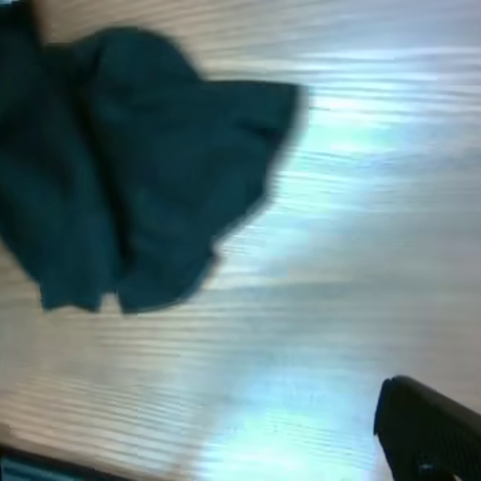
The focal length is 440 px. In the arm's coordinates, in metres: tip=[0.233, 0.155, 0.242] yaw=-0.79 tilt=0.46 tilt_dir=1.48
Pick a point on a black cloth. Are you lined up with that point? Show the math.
Black cloth: at (107, 151)
Going straight down, the gripper lands at: (277, 258)
Offset right in the picture ≈ -0.145 m
Offset up in the picture ≈ 0.086 m
Picture right, in the arm's axes = (cos(yaw), sin(yaw)) = (cos(-0.79), sin(-0.79)) = (0.704, -0.710)
Picture up, in the arm's axes = (-sin(yaw), cos(yaw)) = (0.710, 0.704)
Move = offset right · picture right + offset up · picture up = -0.145 · (0.704, -0.710) + 0.086 · (0.710, 0.704) = (-0.041, 0.163) m
New position = tip + move = (0.233, 0.155) + (-0.041, 0.163) = (0.192, 0.318) m
Length of the move = √((-0.041)² + 0.163²) = 0.168 m
Lined up (within 0.02 m)? 0.168 ≥ 0.02, so no
